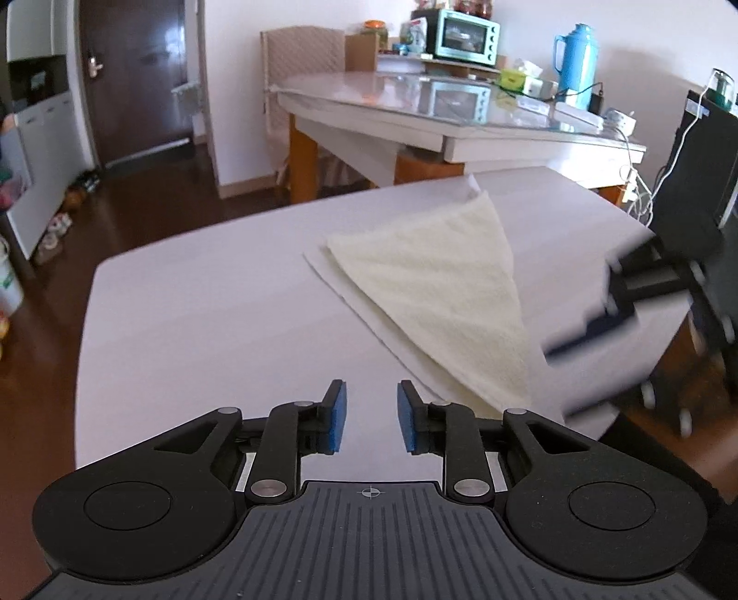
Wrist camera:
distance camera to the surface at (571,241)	38.3 centimetres
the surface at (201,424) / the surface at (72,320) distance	153.6 centimetres
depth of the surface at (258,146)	166.1 centimetres
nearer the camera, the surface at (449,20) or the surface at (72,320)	the surface at (72,320)
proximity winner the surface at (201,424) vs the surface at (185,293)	the surface at (201,424)
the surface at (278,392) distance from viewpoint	21.3 centimetres
